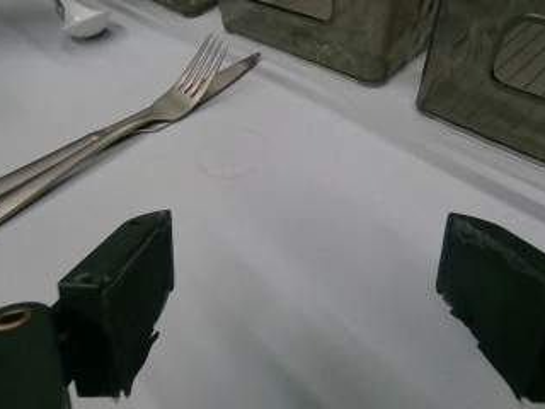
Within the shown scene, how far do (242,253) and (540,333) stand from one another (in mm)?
110

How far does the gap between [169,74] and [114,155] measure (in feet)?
0.281

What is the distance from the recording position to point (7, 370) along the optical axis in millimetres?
49

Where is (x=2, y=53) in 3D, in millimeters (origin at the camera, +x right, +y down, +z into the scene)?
(-234, -131, 316)

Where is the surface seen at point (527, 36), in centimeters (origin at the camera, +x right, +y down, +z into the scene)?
(10.3, -6.8, 15.0)

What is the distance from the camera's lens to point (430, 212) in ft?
0.529

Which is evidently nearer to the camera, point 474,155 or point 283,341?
point 283,341

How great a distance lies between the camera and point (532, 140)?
17.0 cm

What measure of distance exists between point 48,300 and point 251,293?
84mm

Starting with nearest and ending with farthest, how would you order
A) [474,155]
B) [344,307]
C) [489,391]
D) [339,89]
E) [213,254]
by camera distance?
1. [489,391]
2. [344,307]
3. [213,254]
4. [474,155]
5. [339,89]

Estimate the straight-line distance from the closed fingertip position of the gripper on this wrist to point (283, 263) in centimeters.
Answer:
4.4

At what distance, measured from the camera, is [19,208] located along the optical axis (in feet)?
0.615

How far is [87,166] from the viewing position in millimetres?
206

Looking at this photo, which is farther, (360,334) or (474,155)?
(474,155)

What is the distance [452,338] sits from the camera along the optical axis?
126 millimetres

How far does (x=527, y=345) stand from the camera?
6.8 centimetres

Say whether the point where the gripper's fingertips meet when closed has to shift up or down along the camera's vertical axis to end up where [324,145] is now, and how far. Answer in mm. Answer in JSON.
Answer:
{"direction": "up", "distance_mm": 38}

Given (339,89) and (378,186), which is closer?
(378,186)

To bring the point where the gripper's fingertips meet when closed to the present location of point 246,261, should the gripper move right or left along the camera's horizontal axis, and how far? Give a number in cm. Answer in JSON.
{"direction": "left", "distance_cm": 1.9}

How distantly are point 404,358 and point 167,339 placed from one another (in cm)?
8.4

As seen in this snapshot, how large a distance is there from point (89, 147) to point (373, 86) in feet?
0.563

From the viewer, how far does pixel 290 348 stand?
0.130 metres

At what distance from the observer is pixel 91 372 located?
6.5 cm

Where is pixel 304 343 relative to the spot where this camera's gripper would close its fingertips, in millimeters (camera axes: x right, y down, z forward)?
(3, 42, 18)

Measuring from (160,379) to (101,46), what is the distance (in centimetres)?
28.0

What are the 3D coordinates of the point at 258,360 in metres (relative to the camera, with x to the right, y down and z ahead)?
(-0.005, 0.054, 0.128)

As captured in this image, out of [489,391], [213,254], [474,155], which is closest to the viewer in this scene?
[489,391]
